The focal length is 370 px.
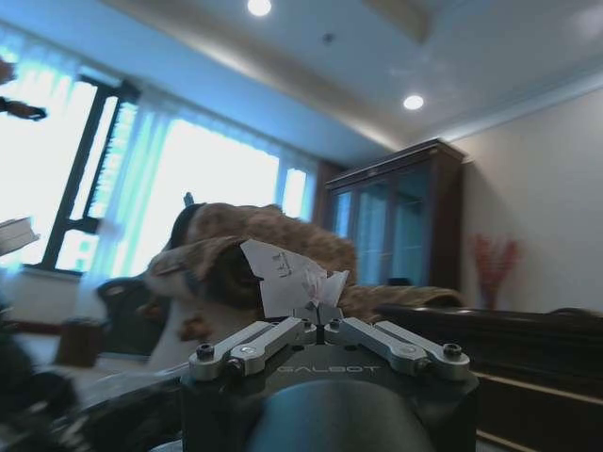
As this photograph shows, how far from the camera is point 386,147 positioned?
12.583 feet

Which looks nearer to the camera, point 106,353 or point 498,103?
point 106,353

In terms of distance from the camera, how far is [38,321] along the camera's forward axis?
2962mm

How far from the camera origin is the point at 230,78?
311.9cm

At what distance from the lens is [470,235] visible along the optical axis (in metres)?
3.067

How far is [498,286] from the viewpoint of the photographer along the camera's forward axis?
2.636 meters

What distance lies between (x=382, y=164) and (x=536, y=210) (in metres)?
1.379

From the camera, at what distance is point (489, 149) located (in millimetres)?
3133

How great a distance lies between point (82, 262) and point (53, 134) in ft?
3.723

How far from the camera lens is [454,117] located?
3.490 metres

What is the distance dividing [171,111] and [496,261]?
125.58 inches

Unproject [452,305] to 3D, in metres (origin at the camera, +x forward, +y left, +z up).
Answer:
(1.558, -0.657, -0.324)

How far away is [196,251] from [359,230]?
9.121 feet

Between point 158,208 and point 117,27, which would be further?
point 158,208

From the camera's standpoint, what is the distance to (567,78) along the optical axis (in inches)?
107.57

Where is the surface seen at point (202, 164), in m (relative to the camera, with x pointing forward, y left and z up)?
(3.777, 0.977, 0.665)

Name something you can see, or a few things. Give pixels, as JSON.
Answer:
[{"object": "paper", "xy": [288, 277]}]
